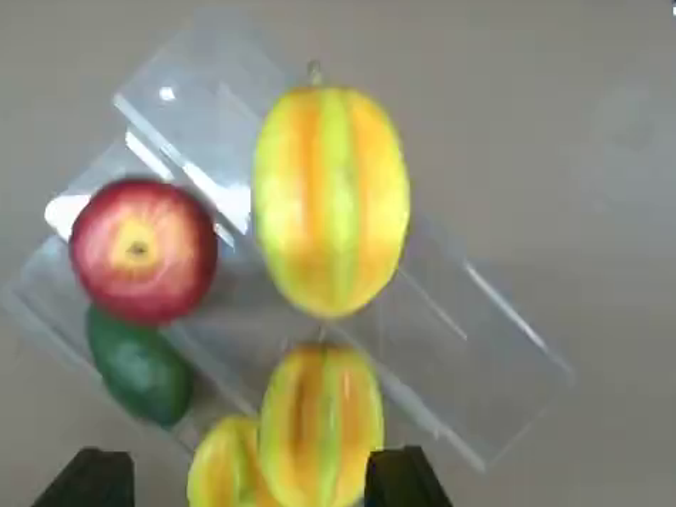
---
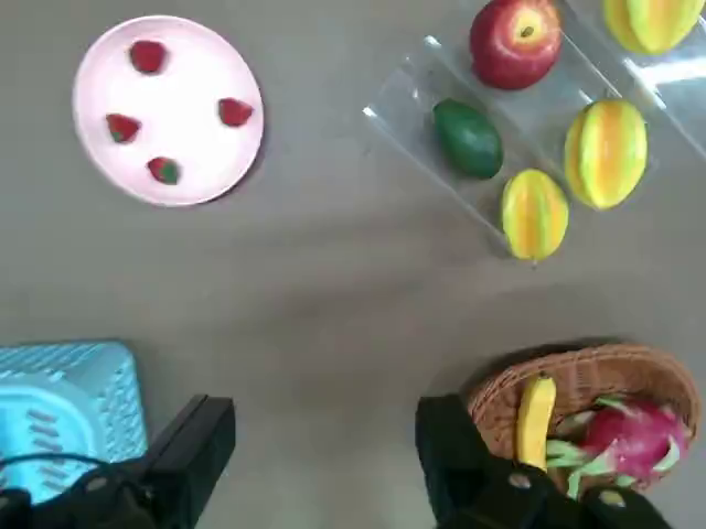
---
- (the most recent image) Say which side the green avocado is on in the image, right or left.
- Right.
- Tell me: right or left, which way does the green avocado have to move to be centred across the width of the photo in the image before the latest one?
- Right.
